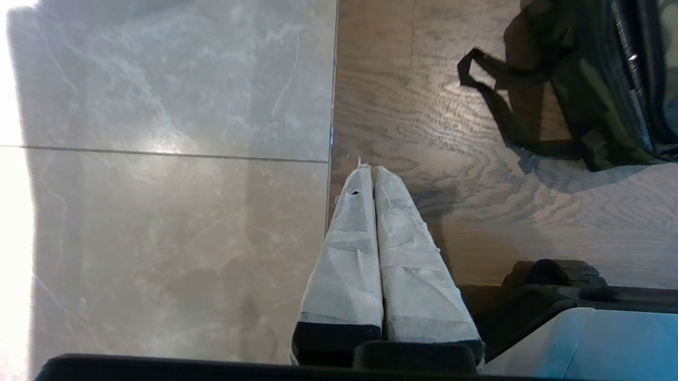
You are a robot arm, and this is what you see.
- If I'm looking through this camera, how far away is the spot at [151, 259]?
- 56.8 cm
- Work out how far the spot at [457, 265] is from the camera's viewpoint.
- 57.2 cm
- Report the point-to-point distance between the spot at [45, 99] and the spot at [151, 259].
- 32.6 cm
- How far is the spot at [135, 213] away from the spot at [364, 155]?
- 40.0 cm
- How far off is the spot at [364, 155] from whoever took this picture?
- 56.6 cm
